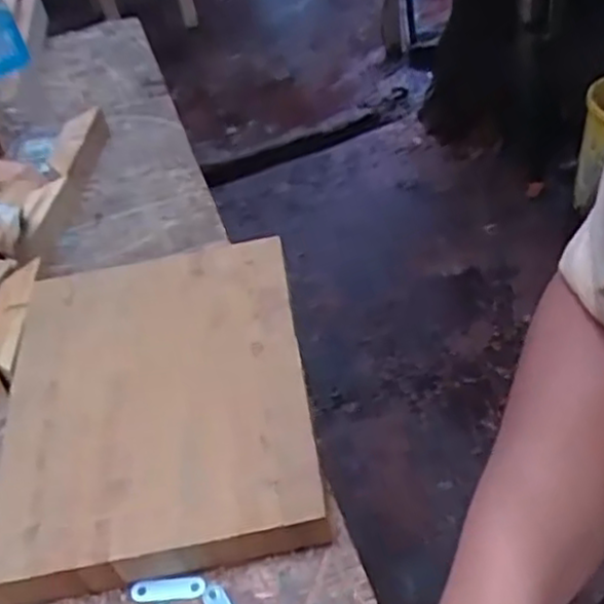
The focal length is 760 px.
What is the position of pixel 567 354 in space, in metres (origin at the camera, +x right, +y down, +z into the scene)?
(0.139, 0.028, 0.387)

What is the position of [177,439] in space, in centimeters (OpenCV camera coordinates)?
(-10.2, 11.2, 62.7)

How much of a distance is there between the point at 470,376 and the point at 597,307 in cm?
137.4

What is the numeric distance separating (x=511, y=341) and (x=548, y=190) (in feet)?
1.823

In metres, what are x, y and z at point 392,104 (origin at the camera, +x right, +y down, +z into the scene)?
(0.346, -0.750, 2.869)

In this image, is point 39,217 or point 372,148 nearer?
point 39,217

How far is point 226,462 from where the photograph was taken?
1.956 ft

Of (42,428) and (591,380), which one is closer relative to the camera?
(591,380)

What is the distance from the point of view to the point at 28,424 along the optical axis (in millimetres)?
652

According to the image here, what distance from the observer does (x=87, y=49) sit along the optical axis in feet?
4.438

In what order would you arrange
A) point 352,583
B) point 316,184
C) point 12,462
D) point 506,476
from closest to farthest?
point 506,476, point 352,583, point 12,462, point 316,184

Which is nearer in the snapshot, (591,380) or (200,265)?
(591,380)

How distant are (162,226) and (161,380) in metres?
0.286

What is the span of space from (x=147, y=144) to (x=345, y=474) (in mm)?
815

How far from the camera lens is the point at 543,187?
2.076 m

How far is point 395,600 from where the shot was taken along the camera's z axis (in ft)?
4.623

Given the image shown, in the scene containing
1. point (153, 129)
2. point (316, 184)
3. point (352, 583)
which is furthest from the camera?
point (316, 184)

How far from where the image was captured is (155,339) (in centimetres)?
70.4

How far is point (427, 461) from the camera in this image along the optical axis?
154.3 cm

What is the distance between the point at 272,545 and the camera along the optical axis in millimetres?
568

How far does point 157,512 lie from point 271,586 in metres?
0.101

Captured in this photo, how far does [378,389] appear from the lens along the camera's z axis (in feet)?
5.686

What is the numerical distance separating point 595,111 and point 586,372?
1.829m
